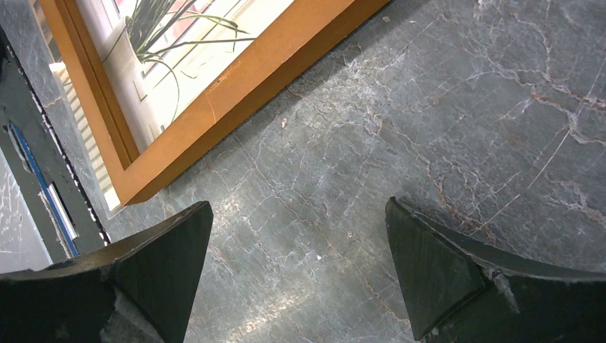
Is the point at 241,102 nearer the camera than the point at 527,50, or is it the reverse?
Answer:
Should be the point at 527,50.
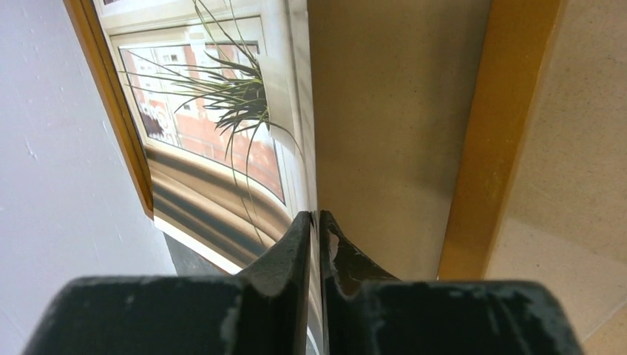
Is the point at 444,126 nearer the camera than the point at 35,143, or is it the reverse?
Answer:
Should be the point at 444,126.
